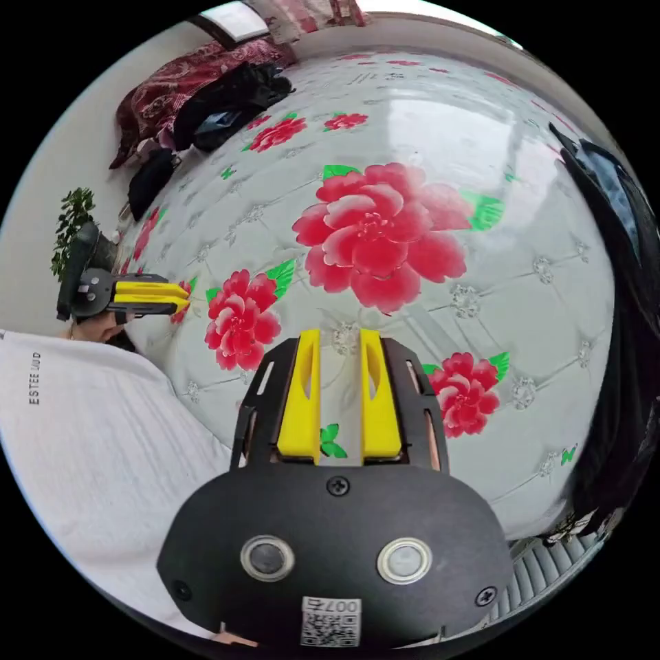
Estimate the camera's range to the spot at pixel <415, 216>. Report lengths in mm. Use a full sentence.
The range from the camera to the spot at pixel <415, 216> is 209 millimetres.

Does the spot at pixel <444, 341> appear deeper in the image than the spot at pixel <256, 268>? Reply YES or NO.
NO

Which of the spot at pixel <227, 360> or the spot at pixel <496, 319> is the shorter distance from the camera? Use a full sentence.
Between the spot at pixel <227, 360> and the spot at pixel <496, 319>, the one that comes first in depth is the spot at pixel <496, 319>.

How far is the spot at pixel <446, 216> to the spot at pixel <415, 216>, in mm? Use a full sentence.
The Euclidean distance from the spot at pixel <446, 216> to the spot at pixel <415, 216> measures 43 millimetres.

does the spot at pixel <446, 216> exceed 100 millimetres in distance from the camera
Reply YES or NO.
YES

Where along the depth axis is the spot at pixel <415, 196>, counting from the camera, in mm? Use a full sentence.
Seen from the camera, the spot at pixel <415, 196> lies at a depth of 210 millimetres.

